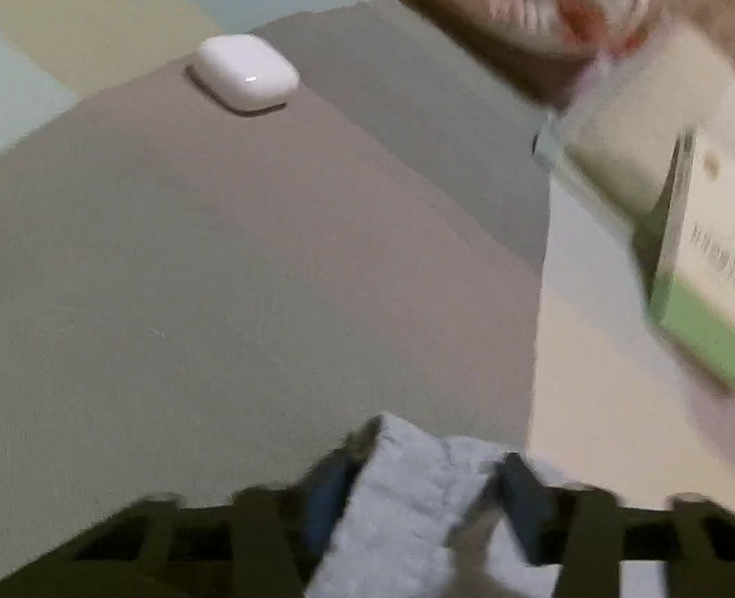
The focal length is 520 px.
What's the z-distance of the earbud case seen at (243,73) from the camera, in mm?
221 mm
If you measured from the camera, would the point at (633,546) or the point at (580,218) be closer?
the point at (633,546)
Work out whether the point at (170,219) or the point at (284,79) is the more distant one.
the point at (284,79)
